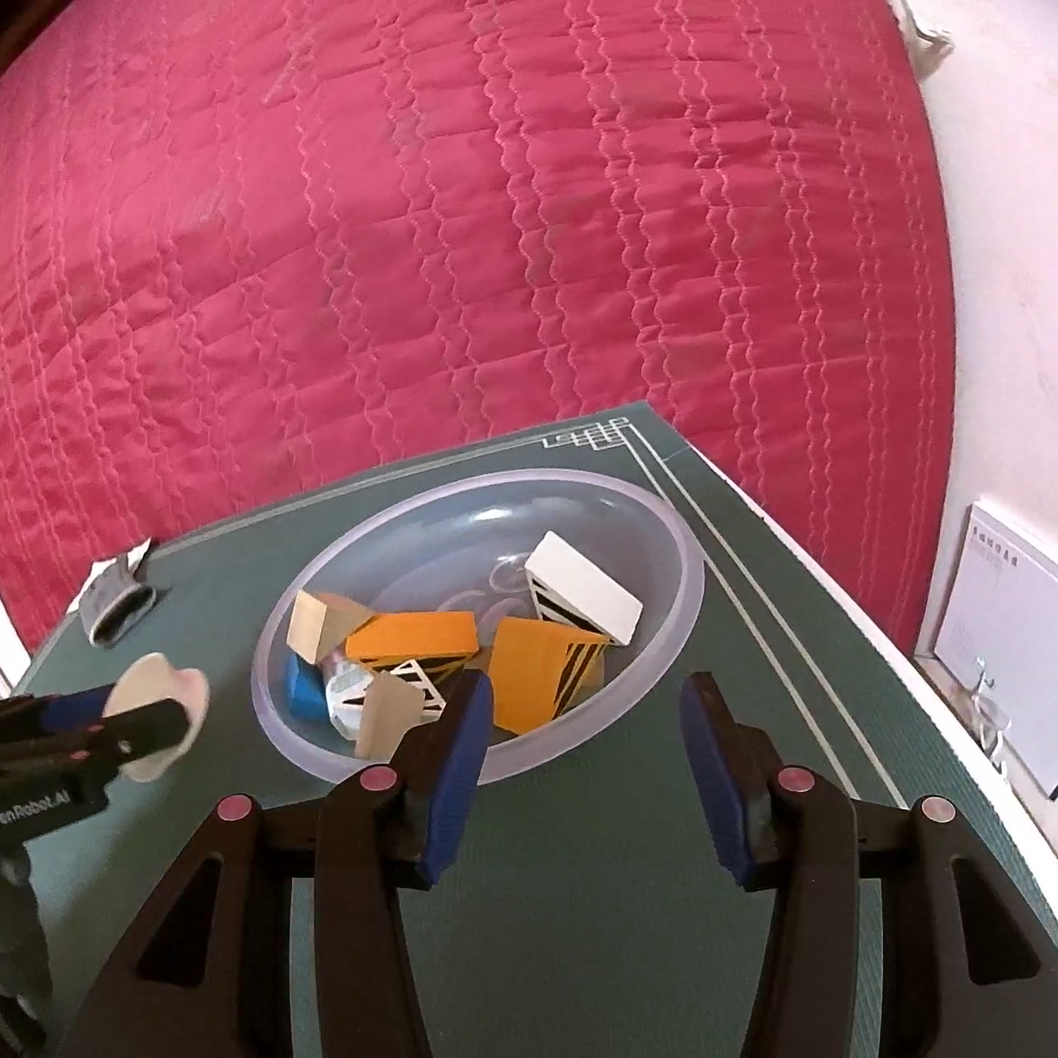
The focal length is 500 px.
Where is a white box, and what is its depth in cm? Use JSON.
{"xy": [583, 591], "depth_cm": 22.3}
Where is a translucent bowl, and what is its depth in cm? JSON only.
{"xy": [688, 570], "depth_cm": 20.7}
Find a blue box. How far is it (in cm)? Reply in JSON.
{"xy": [303, 688], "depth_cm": 19.1}
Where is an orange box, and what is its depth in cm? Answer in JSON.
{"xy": [412, 636], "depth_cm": 20.7}
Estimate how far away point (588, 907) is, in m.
0.126
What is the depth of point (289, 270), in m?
0.384
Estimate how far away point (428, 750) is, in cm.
8.5
